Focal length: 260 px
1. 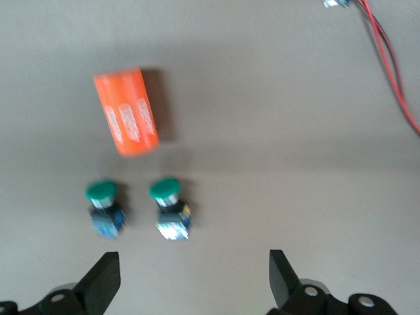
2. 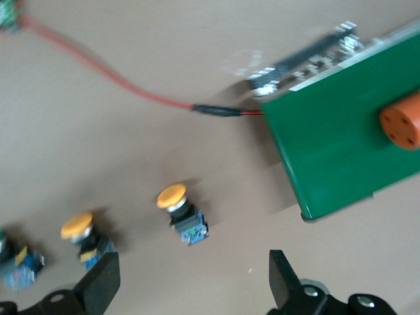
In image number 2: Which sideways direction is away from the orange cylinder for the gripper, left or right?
left
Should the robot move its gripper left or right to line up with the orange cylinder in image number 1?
left
